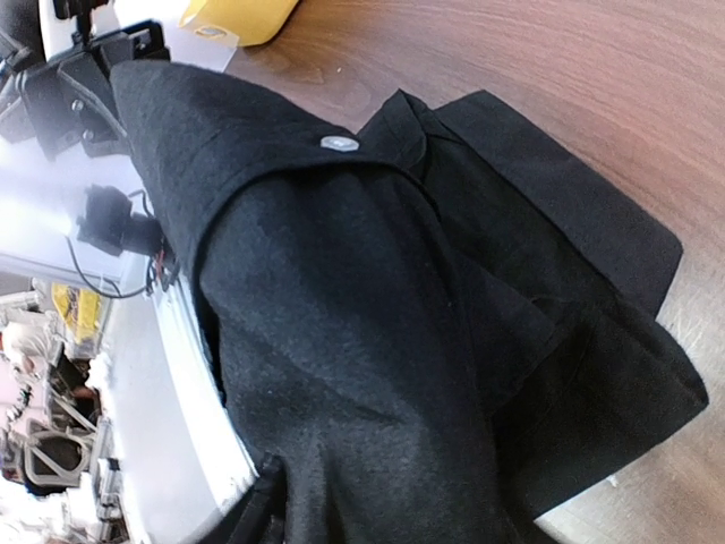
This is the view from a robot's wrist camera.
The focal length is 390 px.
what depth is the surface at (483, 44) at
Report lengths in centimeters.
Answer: about 23.1 centimeters
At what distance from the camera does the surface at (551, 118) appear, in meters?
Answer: about 0.190 meters
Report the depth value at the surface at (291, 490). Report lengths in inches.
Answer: about 3.1 inches
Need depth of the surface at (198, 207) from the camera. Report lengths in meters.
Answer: about 0.098 meters
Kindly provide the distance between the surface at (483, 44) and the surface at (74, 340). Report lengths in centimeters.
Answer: about 114.4 centimeters
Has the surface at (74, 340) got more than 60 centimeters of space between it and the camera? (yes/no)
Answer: yes
